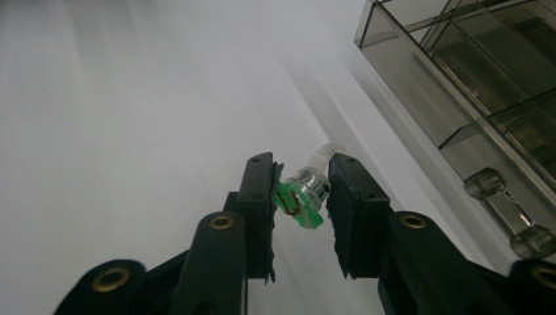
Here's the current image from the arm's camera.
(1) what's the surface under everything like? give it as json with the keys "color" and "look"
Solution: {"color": "white", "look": "plain and smooth"}
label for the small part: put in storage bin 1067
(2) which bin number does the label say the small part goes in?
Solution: bin 1067
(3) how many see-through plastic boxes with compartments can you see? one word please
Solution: one
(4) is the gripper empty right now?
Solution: no, it's holding a small green and silvery piece.
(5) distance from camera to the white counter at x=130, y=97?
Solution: 17.4 centimetres.
